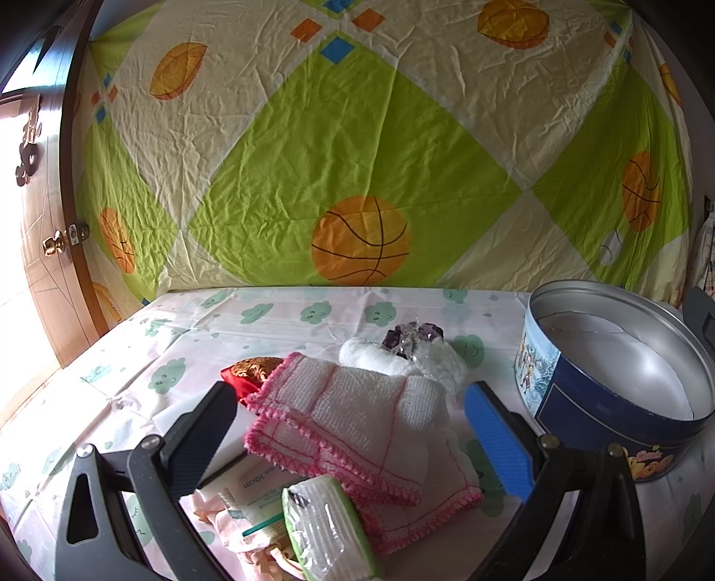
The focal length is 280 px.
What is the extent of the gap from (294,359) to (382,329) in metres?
0.187

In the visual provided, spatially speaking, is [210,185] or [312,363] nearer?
[312,363]

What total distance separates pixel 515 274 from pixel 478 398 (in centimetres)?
38.3

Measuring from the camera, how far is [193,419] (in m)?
0.076

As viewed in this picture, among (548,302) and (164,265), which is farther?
(164,265)

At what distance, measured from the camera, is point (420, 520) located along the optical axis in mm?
107

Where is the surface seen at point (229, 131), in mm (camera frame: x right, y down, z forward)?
(-181, -264, 324)

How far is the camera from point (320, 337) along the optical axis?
1.077 feet

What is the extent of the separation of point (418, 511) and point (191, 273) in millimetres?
525

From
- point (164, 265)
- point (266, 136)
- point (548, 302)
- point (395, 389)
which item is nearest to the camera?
point (395, 389)

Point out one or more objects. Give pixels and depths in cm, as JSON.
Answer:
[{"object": "pink-edged white towel", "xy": [358, 415], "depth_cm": 13.8}, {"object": "red pouch", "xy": [248, 371], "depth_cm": 20.9}]

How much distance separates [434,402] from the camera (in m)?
0.157

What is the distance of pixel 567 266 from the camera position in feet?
1.169

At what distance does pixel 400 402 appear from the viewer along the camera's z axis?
0.154 m

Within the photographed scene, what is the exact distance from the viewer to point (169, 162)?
35.5 centimetres

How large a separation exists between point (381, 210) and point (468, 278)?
7.04 inches

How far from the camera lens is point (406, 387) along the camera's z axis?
0.165 m

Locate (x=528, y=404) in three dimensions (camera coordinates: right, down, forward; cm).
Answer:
(15.6, 8.6, 19.0)
